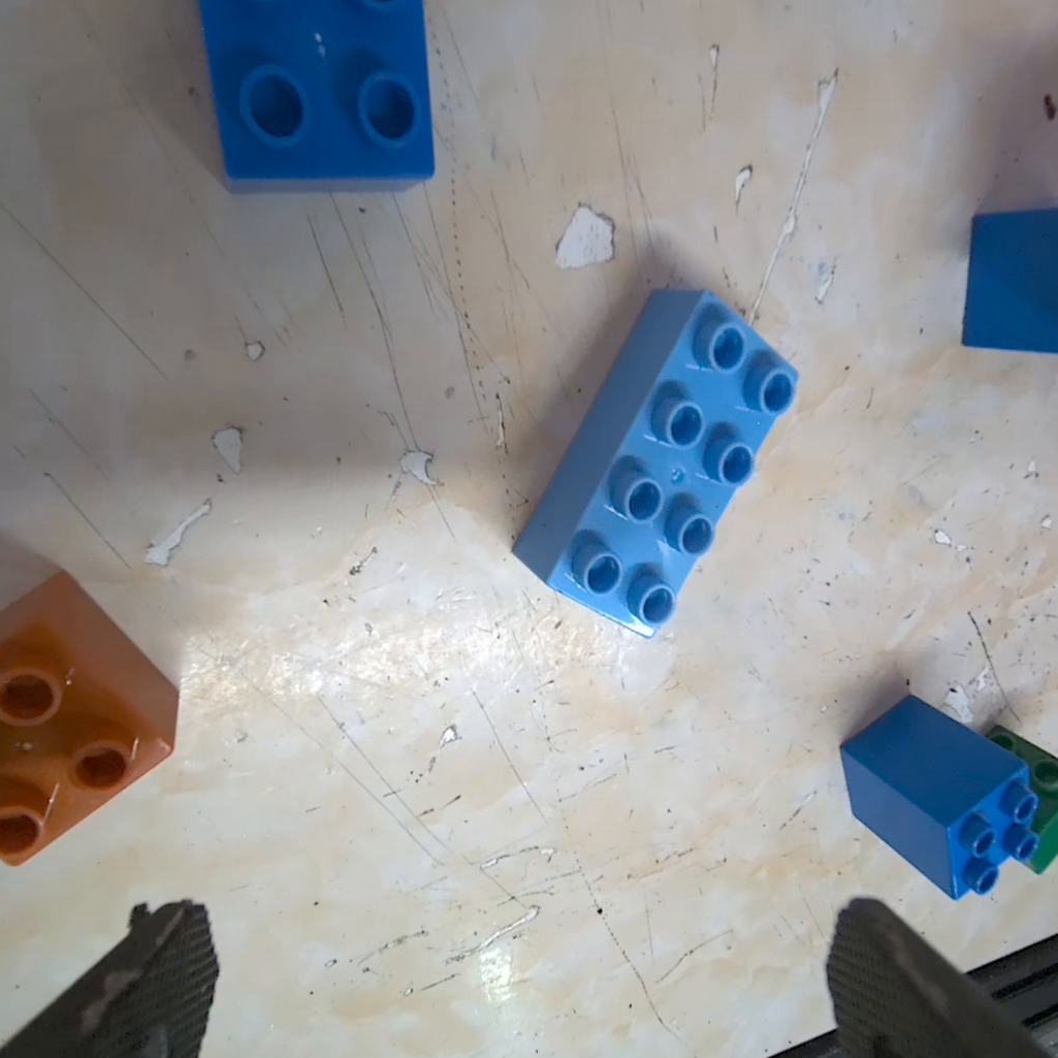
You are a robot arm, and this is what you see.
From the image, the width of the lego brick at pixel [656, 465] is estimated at 35 millimeters.
